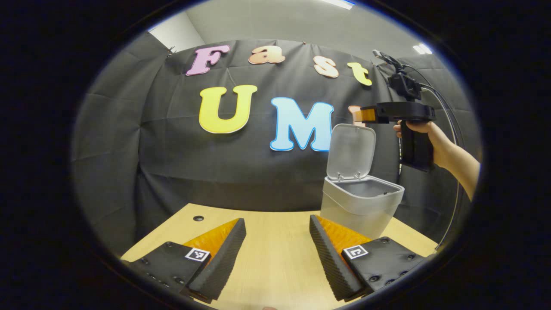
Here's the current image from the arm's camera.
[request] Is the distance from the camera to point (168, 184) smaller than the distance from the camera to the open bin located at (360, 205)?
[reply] No.
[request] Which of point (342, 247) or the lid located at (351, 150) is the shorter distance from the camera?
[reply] point (342, 247)
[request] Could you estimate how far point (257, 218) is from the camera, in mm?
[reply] 642
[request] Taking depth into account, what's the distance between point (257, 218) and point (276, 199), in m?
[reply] 0.179
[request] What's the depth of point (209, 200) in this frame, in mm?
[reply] 738
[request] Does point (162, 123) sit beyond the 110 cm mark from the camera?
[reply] No.
